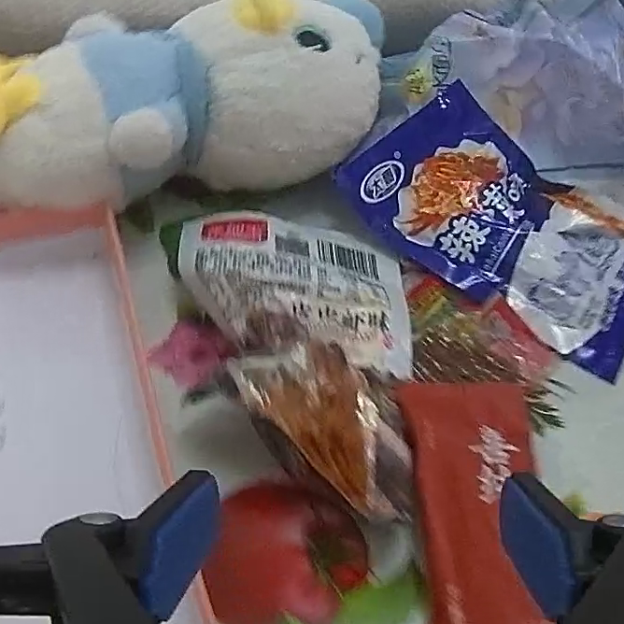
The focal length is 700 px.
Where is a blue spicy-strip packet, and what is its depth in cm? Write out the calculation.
Location: (457, 204)
Endpoints: (391, 126), (513, 271)
Size in the image = sqrt((513 - 391)^2 + (271 - 126)^2) = 189 px
True size: about 10.5 cm
Distance from the camera = focal length * true size / size in the image = 700 * 10.5 / 189 = 38.9 cm
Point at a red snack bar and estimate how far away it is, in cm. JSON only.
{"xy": [475, 503], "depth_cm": 26.5}
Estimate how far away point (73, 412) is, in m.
0.278
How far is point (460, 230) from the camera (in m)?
0.366
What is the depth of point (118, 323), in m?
0.313
